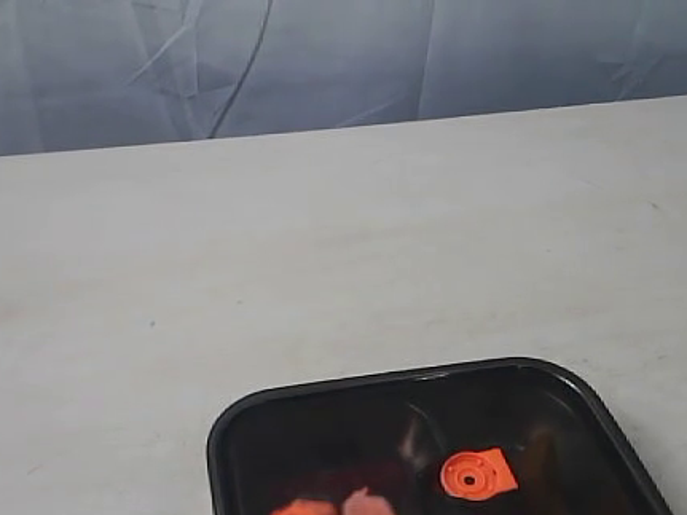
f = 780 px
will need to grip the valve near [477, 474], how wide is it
0.036 m

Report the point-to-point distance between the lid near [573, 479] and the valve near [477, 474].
0.075 m

